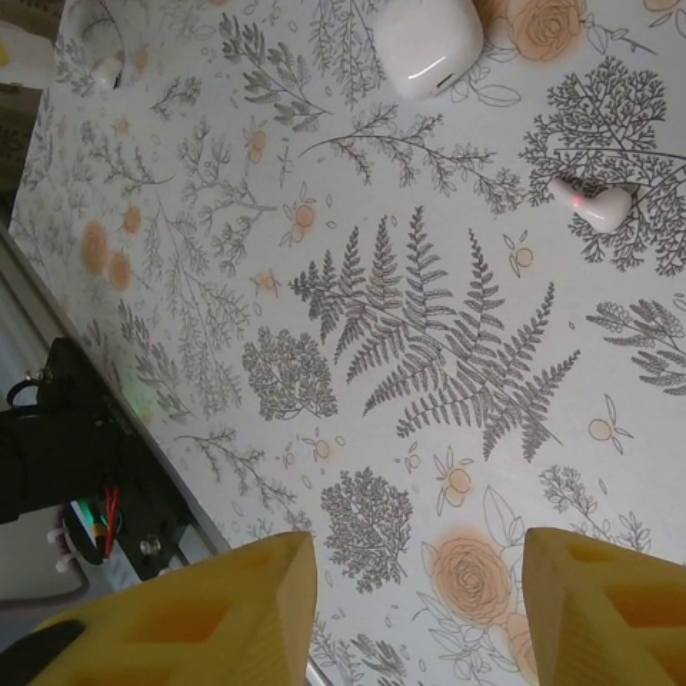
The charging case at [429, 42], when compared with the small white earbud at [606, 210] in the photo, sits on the left.
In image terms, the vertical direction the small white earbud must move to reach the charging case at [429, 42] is up.
